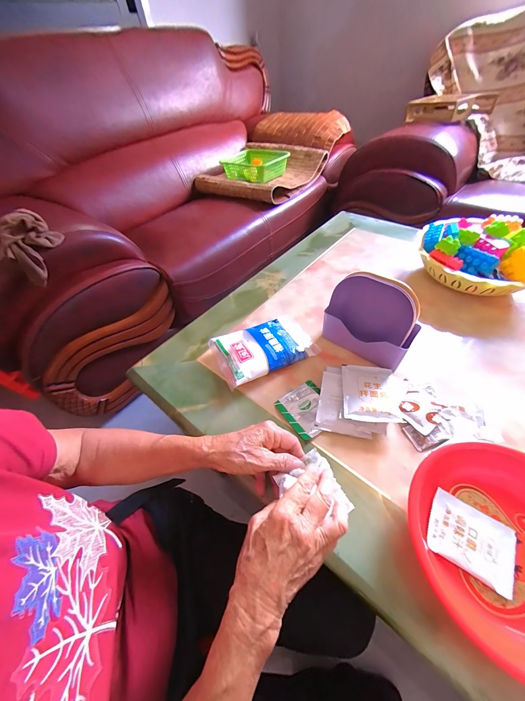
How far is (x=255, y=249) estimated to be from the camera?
1.06 m

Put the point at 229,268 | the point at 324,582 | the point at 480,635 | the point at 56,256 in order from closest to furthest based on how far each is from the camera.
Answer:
the point at 480,635 < the point at 324,582 < the point at 56,256 < the point at 229,268

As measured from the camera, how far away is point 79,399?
0.80 metres

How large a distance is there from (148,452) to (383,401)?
0.32 meters

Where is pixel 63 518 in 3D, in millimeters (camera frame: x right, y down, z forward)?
(-196, 165, 253)

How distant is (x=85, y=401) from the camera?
820 mm

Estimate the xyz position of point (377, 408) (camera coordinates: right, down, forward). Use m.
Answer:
(0.162, 0.081, 0.361)

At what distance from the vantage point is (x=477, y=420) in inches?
14.05

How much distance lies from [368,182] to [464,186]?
0.40 m

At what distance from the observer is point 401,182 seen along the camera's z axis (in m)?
1.08

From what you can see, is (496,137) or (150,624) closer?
(150,624)

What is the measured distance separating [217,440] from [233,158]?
63.07 inches

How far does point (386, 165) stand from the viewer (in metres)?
1.08

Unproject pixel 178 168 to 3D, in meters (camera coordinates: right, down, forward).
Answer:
(-0.385, -0.835, 1.181)

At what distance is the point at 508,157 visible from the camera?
3.611 ft

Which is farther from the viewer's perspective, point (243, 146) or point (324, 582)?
point (243, 146)

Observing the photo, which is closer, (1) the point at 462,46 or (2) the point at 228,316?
(2) the point at 228,316

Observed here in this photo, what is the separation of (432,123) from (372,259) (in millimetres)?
967

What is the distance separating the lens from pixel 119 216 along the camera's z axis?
1103 millimetres

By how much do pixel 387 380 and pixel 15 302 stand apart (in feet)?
2.80

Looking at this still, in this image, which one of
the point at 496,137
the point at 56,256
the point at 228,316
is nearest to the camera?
the point at 228,316

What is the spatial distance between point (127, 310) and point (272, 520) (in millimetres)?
770

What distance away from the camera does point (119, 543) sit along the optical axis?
0.28 metres
